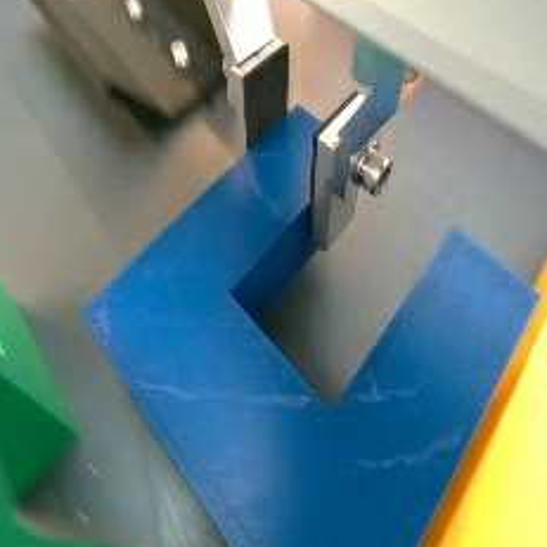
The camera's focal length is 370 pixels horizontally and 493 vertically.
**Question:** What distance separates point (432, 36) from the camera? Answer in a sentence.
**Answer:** The depth is 65 mm.

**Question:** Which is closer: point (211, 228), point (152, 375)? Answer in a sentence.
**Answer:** Pretty sure it's point (152, 375).

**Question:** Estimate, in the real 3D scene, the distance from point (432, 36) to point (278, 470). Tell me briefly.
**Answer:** Around 85 mm, point to point.

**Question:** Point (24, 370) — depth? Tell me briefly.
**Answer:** Looks like 122 mm.

